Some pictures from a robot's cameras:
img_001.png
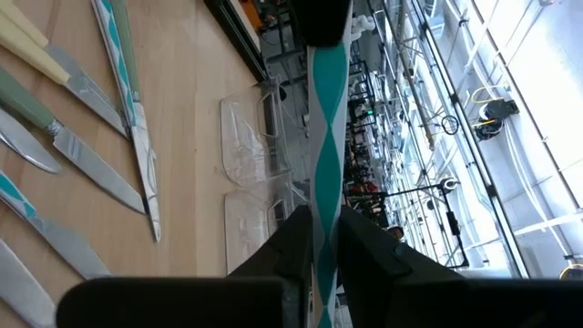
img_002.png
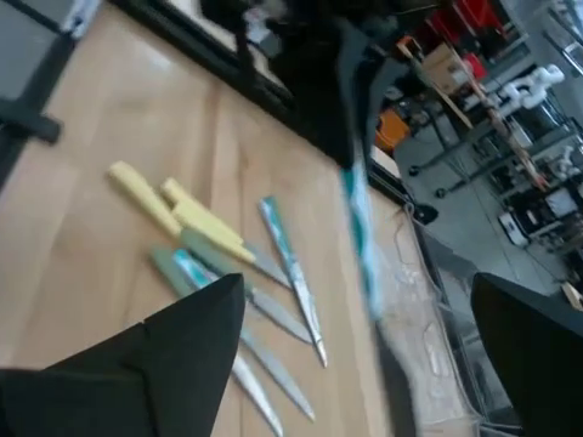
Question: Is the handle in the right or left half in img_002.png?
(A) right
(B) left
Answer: B

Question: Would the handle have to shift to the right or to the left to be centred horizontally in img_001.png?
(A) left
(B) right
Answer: B

